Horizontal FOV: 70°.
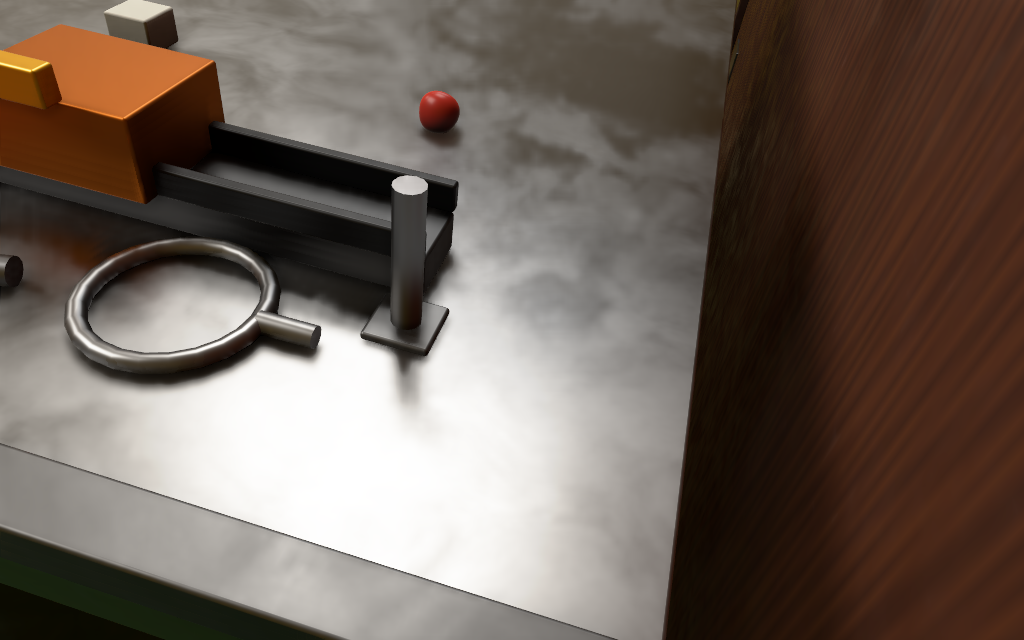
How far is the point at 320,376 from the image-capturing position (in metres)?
0.347

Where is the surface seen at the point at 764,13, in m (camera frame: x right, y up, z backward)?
(0.515, 0.625, -1.498)

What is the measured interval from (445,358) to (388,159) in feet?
0.631

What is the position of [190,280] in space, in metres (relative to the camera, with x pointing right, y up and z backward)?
(-0.169, 0.021, -0.386)

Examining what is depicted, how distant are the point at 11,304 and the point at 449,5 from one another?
513mm

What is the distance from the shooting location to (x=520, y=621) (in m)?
0.244

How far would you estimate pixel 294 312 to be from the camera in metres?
0.378

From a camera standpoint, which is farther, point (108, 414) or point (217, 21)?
point (217, 21)

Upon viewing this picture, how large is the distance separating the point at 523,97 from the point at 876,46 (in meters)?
0.286

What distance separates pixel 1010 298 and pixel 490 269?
9.80 inches

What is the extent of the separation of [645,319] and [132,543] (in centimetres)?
26.7

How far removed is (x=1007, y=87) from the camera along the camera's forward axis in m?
0.343

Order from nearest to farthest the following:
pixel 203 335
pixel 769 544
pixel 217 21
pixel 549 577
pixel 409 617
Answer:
1. pixel 409 617
2. pixel 549 577
3. pixel 203 335
4. pixel 769 544
5. pixel 217 21

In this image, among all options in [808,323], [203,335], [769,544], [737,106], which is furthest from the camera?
[737,106]

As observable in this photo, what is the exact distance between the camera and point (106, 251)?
1.298ft

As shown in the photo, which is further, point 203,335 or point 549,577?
point 203,335

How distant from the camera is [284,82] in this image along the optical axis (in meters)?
0.566

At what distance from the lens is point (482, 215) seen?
46.3cm

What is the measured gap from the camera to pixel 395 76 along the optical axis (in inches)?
23.47

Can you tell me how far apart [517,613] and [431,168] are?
1.072ft

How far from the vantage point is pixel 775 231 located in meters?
0.792

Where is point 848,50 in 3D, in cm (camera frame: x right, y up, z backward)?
(31.2, 25.0, -68.0)

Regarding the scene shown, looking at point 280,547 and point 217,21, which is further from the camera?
point 217,21
